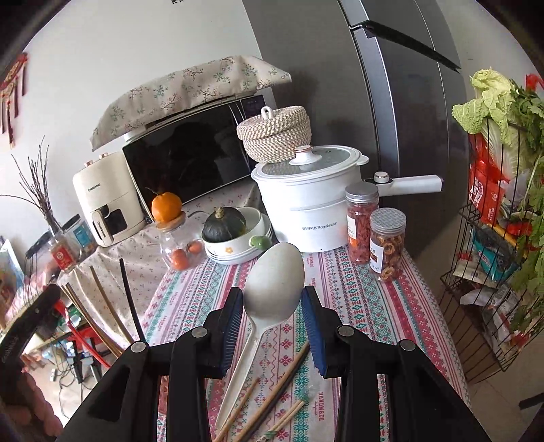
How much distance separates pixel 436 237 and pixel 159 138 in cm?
110.4

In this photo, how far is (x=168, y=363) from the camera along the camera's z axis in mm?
64

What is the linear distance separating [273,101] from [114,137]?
1.743 feet

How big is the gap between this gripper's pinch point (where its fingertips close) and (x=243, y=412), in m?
0.210

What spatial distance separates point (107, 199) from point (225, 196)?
15.76 inches

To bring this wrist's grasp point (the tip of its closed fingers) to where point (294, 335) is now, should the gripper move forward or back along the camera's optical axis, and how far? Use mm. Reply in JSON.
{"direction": "forward", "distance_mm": 166}

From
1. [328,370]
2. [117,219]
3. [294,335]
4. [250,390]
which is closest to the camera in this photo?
[328,370]

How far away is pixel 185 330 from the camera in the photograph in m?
0.345

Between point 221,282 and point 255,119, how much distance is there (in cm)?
38.6

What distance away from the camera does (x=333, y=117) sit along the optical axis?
21.88 inches

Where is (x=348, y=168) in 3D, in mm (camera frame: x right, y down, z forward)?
(126, -118, 321)

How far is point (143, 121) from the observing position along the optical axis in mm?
396

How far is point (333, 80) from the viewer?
46.1 cm

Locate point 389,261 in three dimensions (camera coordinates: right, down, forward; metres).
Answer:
(0.186, 0.037, 0.297)

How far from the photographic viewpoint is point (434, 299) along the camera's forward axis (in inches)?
10.20

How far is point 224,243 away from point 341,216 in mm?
236

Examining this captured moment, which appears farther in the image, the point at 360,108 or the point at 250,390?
the point at 360,108

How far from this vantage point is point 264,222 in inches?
18.92

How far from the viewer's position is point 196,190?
1.895 ft

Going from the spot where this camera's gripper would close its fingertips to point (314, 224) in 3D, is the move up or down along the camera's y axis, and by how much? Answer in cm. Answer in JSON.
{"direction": "up", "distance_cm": 6.3}

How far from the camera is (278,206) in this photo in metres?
0.389

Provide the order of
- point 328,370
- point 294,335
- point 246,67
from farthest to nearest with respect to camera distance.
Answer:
point 246,67 → point 294,335 → point 328,370

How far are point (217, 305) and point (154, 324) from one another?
152mm

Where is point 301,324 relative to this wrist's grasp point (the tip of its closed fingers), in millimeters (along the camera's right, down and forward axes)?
(43, 97, 179)

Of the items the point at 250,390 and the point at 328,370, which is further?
the point at 250,390

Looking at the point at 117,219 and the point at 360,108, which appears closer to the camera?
the point at 360,108

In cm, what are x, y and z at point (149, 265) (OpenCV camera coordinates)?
(-43.0, 9.2, 62.9)
